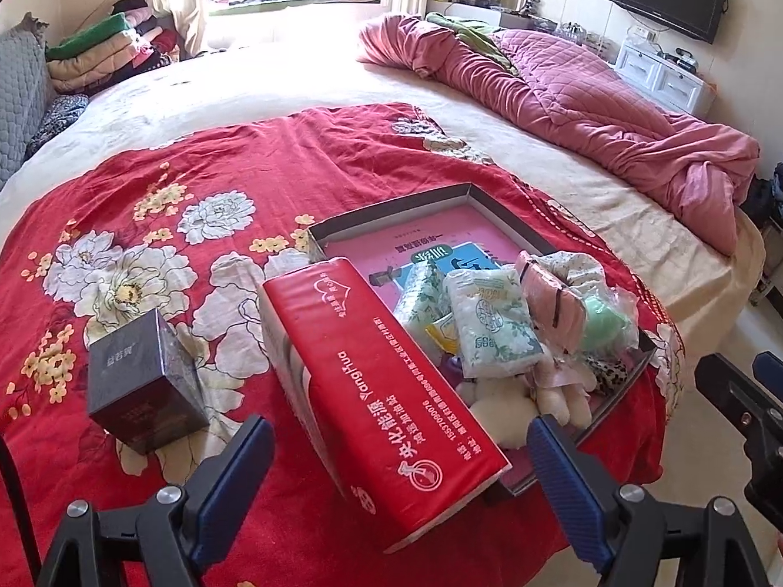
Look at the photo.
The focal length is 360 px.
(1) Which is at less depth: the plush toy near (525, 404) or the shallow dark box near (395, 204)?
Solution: The plush toy.
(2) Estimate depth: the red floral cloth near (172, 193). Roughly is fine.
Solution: 42 cm.
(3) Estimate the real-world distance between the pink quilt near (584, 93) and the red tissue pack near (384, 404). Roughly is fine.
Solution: 84 cm.
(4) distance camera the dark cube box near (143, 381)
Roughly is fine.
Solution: 19 cm.
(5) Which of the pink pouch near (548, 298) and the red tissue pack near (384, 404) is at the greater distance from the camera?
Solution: The pink pouch.
